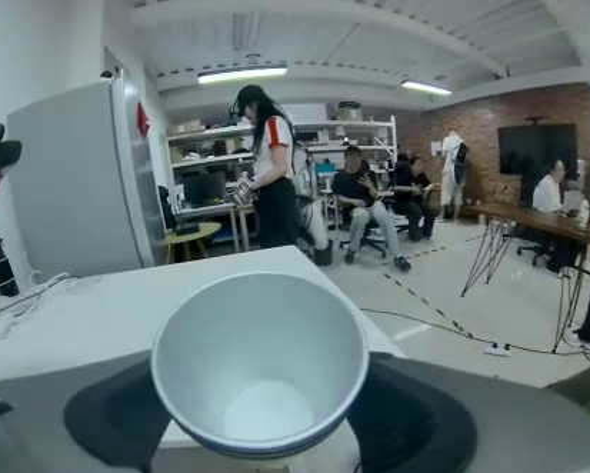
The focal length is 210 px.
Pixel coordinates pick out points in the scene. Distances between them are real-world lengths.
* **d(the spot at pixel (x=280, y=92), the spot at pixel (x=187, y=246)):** 321 centimeters
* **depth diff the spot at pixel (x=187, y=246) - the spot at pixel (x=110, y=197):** 100 centimeters
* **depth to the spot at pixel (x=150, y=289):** 52 centimeters
